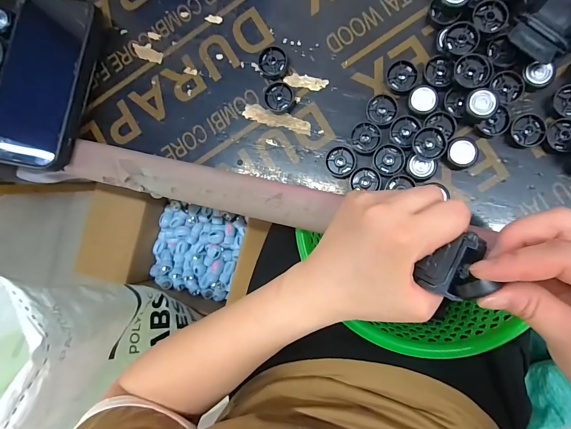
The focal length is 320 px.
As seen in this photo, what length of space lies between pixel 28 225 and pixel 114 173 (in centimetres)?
108.0

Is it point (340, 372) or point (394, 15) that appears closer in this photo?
point (394, 15)

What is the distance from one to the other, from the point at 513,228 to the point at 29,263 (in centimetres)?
141.7

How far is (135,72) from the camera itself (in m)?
0.300

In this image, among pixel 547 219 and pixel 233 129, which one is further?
pixel 233 129

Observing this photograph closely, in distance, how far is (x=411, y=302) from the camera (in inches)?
7.21

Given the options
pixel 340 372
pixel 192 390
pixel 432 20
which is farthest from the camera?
pixel 340 372

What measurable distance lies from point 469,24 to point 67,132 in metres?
0.330

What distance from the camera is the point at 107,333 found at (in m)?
0.548

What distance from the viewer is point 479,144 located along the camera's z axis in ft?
0.771

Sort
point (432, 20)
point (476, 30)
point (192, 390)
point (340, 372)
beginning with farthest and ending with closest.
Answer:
point (340, 372) → point (192, 390) → point (432, 20) → point (476, 30)

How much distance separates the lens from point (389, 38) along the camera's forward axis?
252 millimetres

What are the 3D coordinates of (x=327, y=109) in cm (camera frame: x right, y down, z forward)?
(3.6, -8.7, 26.2)

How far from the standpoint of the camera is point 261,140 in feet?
0.893

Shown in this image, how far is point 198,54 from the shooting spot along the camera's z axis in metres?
0.287

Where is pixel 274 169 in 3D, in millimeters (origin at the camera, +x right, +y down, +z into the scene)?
(-8, -38, 269)

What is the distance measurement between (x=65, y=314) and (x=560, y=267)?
55.9cm

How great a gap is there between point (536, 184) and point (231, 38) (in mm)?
274

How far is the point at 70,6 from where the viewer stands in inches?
13.12

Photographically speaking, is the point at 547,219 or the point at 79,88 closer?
the point at 547,219

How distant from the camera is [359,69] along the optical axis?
25.7 cm

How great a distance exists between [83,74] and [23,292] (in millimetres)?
330

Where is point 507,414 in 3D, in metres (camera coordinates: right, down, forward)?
(0.233, 0.209, 0.312)
